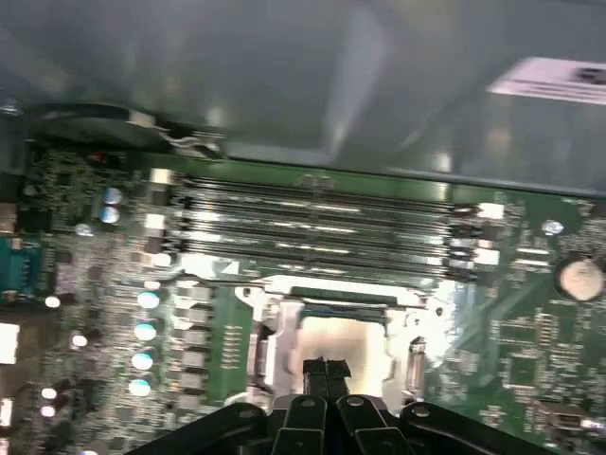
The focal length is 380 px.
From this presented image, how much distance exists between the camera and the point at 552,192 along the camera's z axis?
185 millimetres

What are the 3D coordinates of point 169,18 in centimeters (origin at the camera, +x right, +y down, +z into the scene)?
(-2.7, -4.3, 7.4)

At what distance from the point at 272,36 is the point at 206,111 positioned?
0.202 feet

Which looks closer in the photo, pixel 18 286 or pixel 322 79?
pixel 322 79

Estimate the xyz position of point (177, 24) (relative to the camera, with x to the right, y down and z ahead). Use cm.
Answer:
(-2.6, -4.2, 7.6)

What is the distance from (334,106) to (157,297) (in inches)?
4.92

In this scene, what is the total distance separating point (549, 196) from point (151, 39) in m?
0.190

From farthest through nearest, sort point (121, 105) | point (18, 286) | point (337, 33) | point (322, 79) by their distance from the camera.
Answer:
point (18, 286) > point (121, 105) > point (322, 79) > point (337, 33)

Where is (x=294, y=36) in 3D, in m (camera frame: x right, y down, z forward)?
(-0.002, -0.039, 0.074)

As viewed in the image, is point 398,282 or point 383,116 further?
point 398,282

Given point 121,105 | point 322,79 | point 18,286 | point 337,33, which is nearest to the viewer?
point 337,33

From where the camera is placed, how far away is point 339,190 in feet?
0.605

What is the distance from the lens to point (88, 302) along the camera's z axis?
0.604 feet

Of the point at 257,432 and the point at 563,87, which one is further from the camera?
the point at 257,432

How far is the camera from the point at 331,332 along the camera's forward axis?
177mm

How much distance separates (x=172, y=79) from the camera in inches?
4.14

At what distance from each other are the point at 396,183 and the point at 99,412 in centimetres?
18.6

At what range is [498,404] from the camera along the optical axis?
18.6cm

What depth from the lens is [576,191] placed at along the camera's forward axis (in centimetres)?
18.1

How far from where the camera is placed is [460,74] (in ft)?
0.252

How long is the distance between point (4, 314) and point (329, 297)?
14.6 centimetres

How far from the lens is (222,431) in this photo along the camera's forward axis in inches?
3.87
